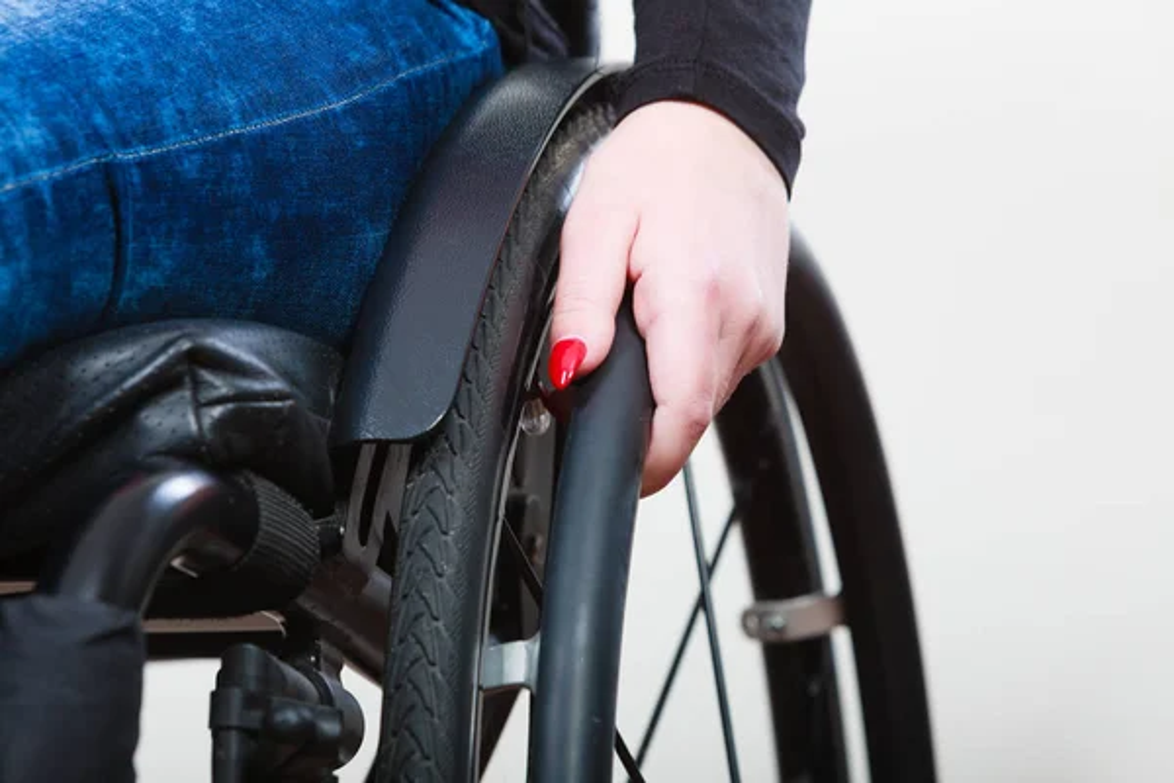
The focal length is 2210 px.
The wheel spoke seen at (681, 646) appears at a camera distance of 855mm.
